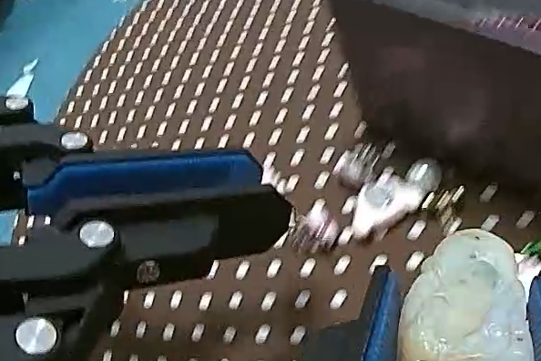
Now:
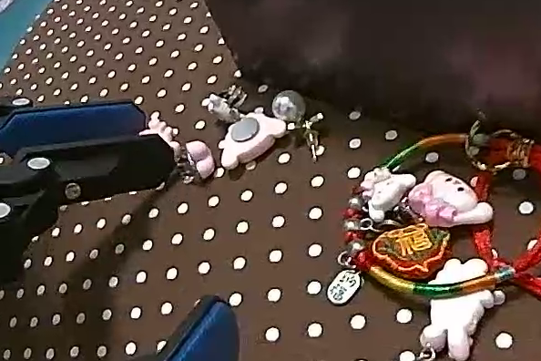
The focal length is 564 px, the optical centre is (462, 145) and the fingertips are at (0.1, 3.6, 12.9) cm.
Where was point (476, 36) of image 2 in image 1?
out of view
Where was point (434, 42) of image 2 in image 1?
out of view
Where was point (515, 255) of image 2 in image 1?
out of view
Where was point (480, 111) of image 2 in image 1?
out of view
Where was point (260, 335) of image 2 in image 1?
out of view
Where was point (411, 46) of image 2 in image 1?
out of view
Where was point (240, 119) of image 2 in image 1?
[372, 184]
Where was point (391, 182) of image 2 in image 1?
[530, 271]
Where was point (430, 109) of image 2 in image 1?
out of view
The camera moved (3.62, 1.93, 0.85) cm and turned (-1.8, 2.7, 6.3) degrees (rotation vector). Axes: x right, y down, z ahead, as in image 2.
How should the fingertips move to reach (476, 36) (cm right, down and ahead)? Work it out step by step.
In image 1: out of view, so can't triangulate
Depth ≈ 13.1 cm
Right of the camera = (x - centre x) · depth / focal length = (476 - 462) · 13.1 / 564 = 0.3 cm
Down from the camera = (y - centre y) · depth / focal length = (36 - 145) · 13.1 / 564 = -2.5 cm
Offset = (right, down, depth) - fingertips = (0.3, -2.5, 13.1) - (0.1, 3.6, 12.9) = (0.2, -6.1, 0.2) cm
Between the fingers? no
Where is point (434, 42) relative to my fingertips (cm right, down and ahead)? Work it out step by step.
In image 1: out of view, so can't triangulate
Depth ≈ 14.0 cm
Right of the camera = (x - centre x) · depth / focal length = (434 - 462) · 14.0 / 564 = -0.7 cm
Down from the camera = (y - centre y) · depth / focal length = (42 - 145) · 14.0 / 564 = -2.6 cm
Offset = (right, down, depth) - fingertips = (-0.7, -2.6, 14.0) - (0.1, 3.6, 12.9) = (-0.8, -6.2, 1.1) cm
Between the fingers? no
